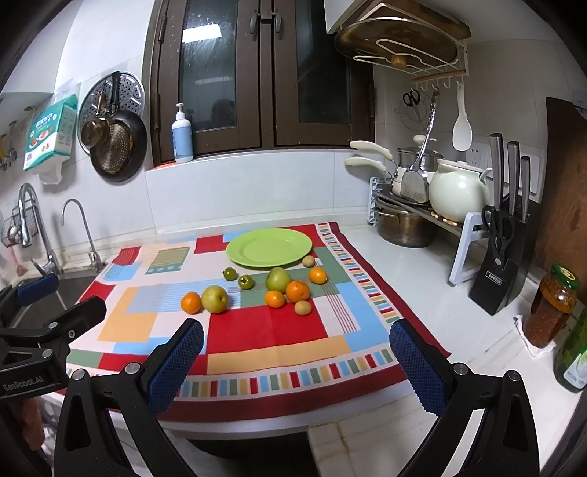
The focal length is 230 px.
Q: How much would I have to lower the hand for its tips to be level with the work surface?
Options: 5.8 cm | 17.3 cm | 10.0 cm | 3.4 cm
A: 17.3 cm
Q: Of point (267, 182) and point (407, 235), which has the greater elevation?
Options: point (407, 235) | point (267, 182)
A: point (267, 182)
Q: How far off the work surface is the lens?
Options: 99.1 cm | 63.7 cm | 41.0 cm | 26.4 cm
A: 26.4 cm
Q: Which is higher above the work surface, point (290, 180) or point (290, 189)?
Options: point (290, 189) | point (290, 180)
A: point (290, 180)
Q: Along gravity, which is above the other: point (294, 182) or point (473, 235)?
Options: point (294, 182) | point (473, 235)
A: point (294, 182)
